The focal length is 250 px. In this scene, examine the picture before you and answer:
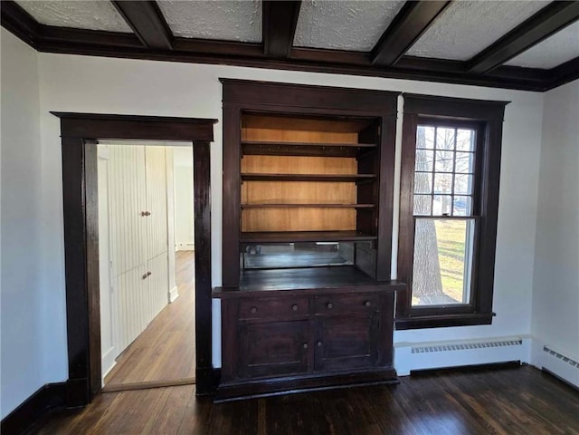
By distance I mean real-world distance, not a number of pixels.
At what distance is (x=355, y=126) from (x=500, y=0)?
1181 mm

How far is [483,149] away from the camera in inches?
97.3

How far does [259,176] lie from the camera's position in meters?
2.19

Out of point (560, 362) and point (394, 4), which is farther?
point (560, 362)

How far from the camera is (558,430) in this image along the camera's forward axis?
5.77 feet

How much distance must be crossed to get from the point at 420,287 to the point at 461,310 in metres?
0.50

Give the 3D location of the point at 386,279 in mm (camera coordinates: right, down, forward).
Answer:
(875, 558, 2283)

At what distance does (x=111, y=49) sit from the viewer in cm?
189

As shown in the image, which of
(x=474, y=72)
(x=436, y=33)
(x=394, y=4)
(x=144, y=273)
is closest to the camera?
(x=394, y=4)

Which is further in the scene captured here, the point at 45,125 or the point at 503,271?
the point at 503,271

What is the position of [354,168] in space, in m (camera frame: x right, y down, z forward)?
(0.66, -0.50, 2.58)

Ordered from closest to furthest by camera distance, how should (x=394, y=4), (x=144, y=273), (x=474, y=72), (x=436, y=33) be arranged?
(x=394, y=4) → (x=436, y=33) → (x=474, y=72) → (x=144, y=273)

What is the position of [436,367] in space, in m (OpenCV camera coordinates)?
(1.39, 1.41, 2.39)

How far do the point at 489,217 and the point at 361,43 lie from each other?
1.99 m

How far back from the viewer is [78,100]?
190 centimetres

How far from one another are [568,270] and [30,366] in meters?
4.44

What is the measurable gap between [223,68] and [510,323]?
360cm

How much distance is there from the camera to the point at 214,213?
2072 mm

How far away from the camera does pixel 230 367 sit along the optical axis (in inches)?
79.4

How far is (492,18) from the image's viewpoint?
166cm

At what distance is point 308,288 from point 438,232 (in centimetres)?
146

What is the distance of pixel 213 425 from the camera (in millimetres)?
1780

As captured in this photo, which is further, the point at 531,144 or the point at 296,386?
the point at 531,144
